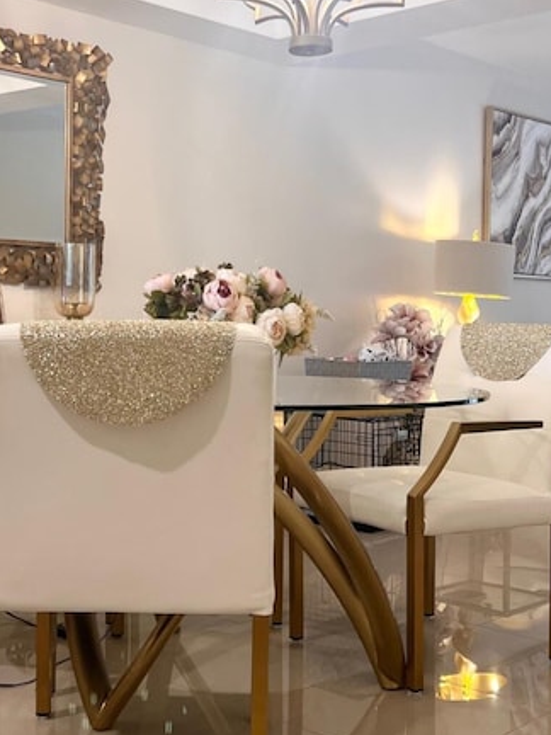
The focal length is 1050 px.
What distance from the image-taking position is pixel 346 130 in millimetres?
5386

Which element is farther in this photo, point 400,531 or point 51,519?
point 400,531

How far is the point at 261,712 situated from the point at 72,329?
2.51 feet

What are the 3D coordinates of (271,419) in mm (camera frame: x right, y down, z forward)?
(-8, 91, 1863)

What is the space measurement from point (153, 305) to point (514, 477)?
1161mm

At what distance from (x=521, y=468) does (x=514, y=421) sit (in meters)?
0.19

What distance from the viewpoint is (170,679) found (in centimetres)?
266

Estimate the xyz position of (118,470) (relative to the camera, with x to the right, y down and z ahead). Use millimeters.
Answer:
(-280, 183, 1865)

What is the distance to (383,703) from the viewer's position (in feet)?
8.33

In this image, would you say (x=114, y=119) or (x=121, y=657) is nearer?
(x=121, y=657)

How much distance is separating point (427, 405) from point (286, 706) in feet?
2.57

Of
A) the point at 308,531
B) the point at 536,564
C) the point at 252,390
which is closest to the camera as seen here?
the point at 252,390

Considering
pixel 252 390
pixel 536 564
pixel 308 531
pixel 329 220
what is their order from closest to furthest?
pixel 252 390
pixel 308 531
pixel 536 564
pixel 329 220

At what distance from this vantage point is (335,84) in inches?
209

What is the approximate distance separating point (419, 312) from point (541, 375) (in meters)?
2.40

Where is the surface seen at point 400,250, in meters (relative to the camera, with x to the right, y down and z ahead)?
(0.68, -0.64, 5.73)

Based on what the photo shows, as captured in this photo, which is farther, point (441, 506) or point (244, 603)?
point (441, 506)

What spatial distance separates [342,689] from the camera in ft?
8.61

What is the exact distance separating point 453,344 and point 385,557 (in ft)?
3.46

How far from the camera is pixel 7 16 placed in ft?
12.8

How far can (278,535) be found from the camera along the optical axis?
298 cm

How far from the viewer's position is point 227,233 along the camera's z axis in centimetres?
481

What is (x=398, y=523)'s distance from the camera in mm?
2701
